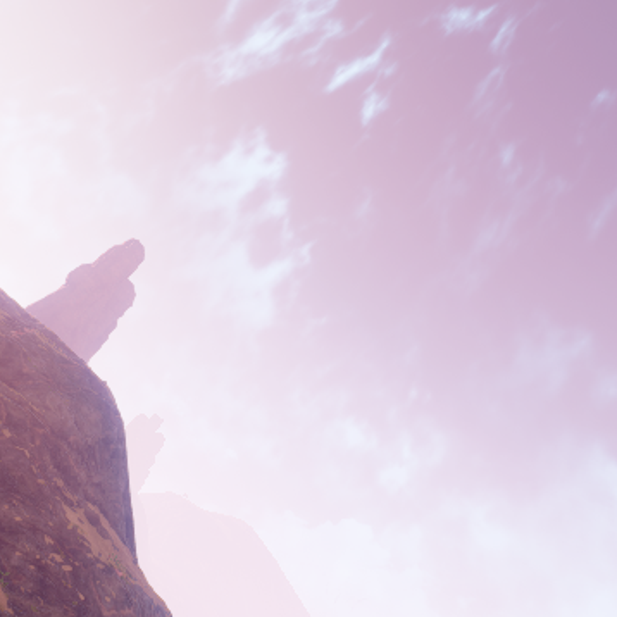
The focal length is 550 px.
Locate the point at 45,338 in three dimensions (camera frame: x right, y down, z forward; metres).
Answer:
(-28.99, 3.38, 56.50)

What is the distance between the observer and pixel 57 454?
41481 mm

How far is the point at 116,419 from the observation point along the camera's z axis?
2123 inches

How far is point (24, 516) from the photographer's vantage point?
1263 inches

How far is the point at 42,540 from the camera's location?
3198 cm

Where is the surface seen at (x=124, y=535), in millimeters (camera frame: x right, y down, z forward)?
(-16373, 19735, 47187)

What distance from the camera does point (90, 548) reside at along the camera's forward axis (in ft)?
118

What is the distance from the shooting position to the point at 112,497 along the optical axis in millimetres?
47482

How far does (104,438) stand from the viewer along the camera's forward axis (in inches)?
1954

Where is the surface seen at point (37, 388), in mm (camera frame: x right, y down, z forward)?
(-23649, 6980, 44741)

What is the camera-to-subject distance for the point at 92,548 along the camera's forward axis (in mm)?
36060

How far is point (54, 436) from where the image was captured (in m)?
42.1
